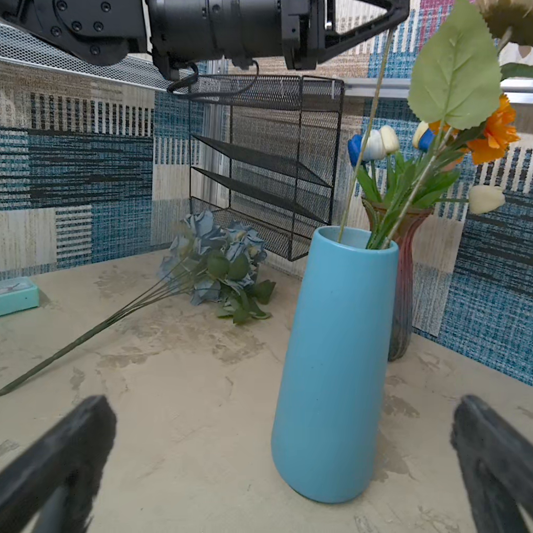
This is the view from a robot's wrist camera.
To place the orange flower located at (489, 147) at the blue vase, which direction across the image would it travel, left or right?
Left.
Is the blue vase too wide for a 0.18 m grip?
Nope.
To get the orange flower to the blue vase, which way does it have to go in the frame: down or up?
Down.
